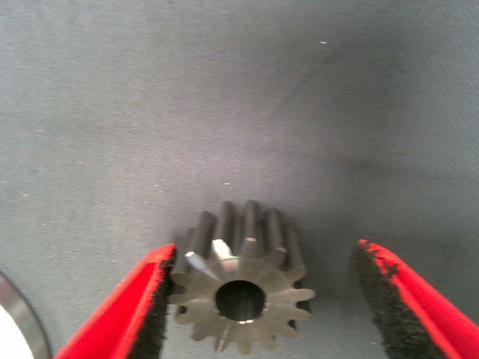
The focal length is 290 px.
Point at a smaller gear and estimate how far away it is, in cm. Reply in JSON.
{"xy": [241, 298], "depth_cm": 8.9}
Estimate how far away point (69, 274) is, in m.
0.108
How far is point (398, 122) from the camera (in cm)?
8.9
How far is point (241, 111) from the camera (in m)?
0.089
